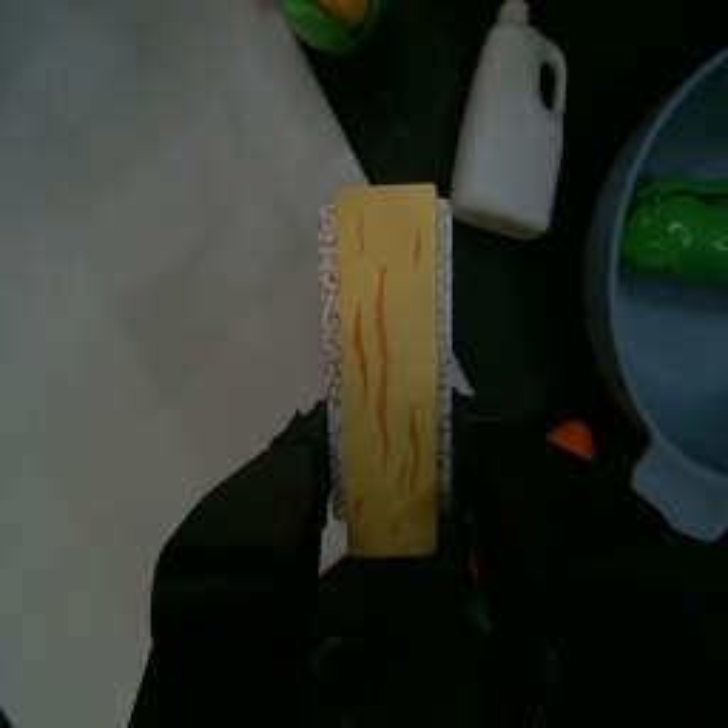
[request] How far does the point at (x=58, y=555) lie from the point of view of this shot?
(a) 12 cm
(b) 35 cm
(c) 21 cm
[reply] c
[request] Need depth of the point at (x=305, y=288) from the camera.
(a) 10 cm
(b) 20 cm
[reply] b
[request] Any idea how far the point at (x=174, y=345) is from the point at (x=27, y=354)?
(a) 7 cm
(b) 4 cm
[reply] a
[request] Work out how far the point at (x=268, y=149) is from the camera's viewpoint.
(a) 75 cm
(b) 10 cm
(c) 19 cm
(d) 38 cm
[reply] c
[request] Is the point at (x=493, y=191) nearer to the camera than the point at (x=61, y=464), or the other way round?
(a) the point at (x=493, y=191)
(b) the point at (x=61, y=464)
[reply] a
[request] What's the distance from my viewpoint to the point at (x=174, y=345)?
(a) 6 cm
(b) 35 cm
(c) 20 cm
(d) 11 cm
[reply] c
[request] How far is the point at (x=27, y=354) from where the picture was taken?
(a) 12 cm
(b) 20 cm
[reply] b
